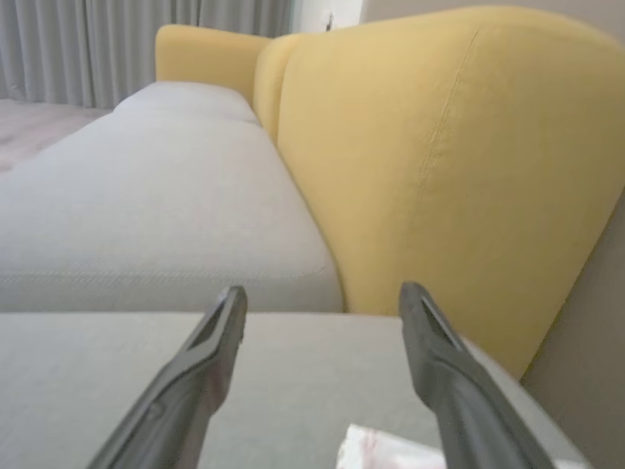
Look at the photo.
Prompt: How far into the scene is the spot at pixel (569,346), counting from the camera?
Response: Close to 0.540 m.

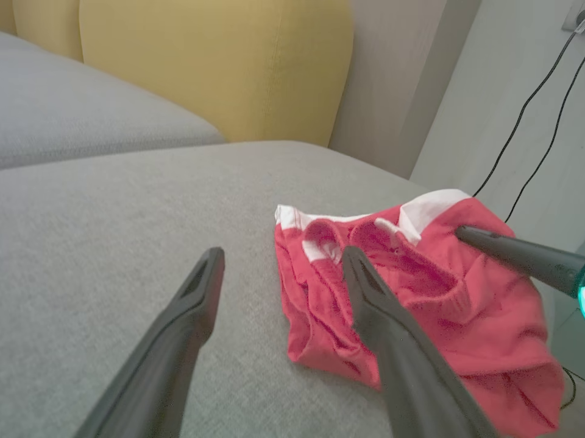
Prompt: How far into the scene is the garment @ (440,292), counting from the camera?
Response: Close to 0.176 m.

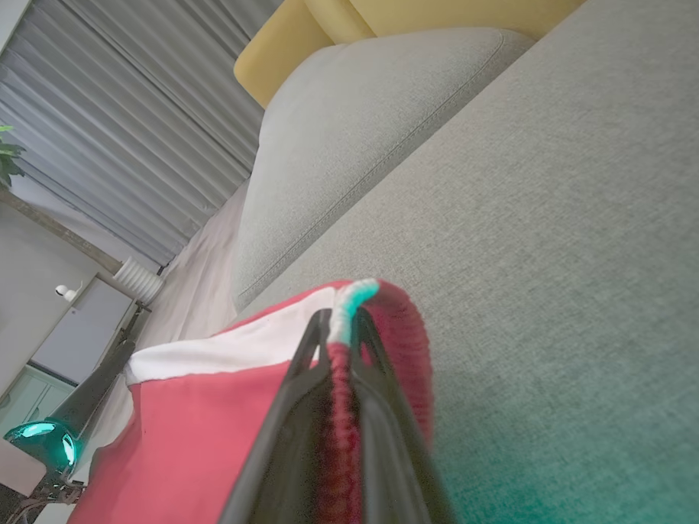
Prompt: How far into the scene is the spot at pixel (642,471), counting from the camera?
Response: Close to 0.089 m.

